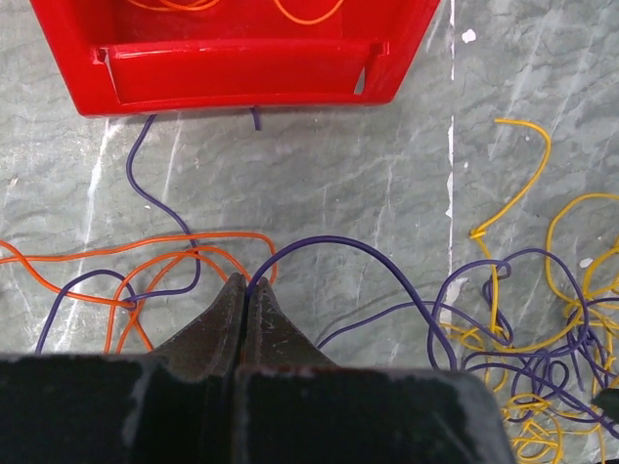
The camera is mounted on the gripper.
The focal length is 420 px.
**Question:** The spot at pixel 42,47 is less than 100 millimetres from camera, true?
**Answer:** No

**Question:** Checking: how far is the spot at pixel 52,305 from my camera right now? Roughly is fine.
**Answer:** Roughly 178 millimetres

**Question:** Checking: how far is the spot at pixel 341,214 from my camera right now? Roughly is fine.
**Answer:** Roughly 207 millimetres

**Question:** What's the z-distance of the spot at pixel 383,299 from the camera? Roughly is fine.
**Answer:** Roughly 222 millimetres

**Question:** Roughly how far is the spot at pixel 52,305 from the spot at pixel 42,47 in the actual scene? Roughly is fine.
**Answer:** Roughly 110 millimetres

